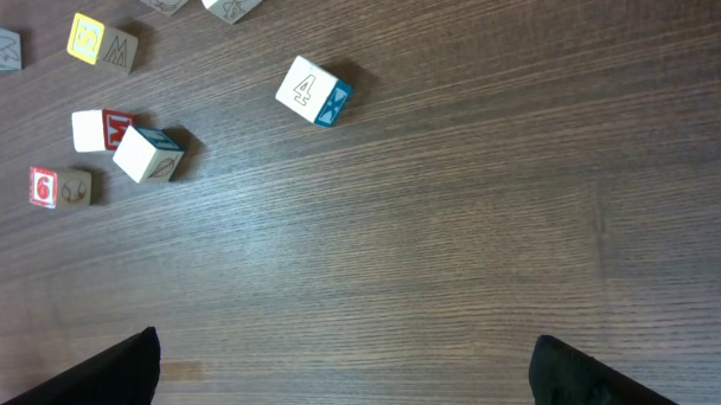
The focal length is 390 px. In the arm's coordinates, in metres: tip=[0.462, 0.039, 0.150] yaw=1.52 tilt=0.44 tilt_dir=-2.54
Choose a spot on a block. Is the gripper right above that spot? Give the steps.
Block: pixel (313, 92)
Spot straight below the gripper: (414, 246)
Error right in the picture ≈ -0.058 m
Error up in the picture ≈ 0.094 m
Picture right, in the arm's axes = (cos(yaw), sin(yaw)) = (cos(1.52), sin(1.52)) = (0.051, 0.999)
Picture up, in the arm's axes = (-sin(yaw), cos(yaw)) = (-0.999, 0.051)
Move = error right × picture right + error up × picture up = -0.058 × (0.051, 0.999) + 0.094 × (-0.999, 0.051) = (-0.097, -0.053) m
Target = tip + move = (0.462, 0.039) + (-0.097, -0.053) = (0.365, -0.014) m
Distance to move = √((-0.097)² + (-0.053)²) = 0.111 m
Lined up (within 0.02 m)? 0.111 ≥ 0.02, so no
